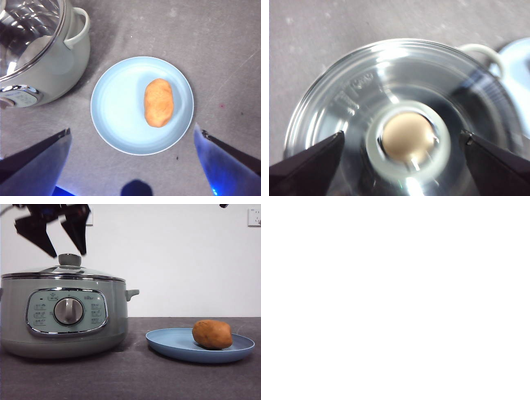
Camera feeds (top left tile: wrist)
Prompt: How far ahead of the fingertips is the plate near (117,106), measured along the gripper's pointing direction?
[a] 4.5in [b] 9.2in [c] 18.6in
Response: [b] 9.2in

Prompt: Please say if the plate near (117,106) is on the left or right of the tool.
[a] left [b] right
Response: [a] left

